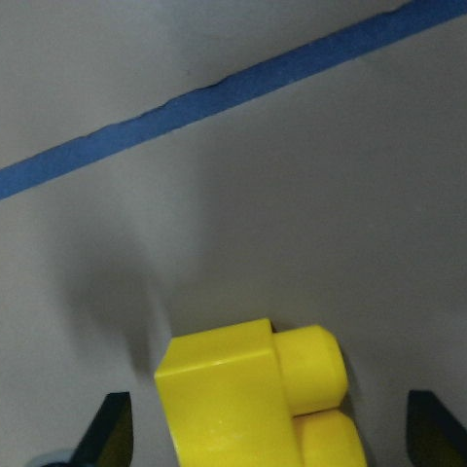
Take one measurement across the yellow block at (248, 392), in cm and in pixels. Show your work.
Physical size ≈ 5.8 cm
Endpoints: (159, 392), (346, 392)
Size in the image = 346 − 159 = 187 px
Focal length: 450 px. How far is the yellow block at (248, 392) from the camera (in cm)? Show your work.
Depth = focal length × physical size / size in the image = 450 × 5.8 / 187 = 14.0 cm
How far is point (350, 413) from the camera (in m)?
0.17
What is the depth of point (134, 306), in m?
0.17
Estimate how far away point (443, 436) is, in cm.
11.9
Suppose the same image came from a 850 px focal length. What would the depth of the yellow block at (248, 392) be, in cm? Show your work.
Depth = focal length × physical size / size in the image = 850 × 5.8 / 187 = 26.4 cm
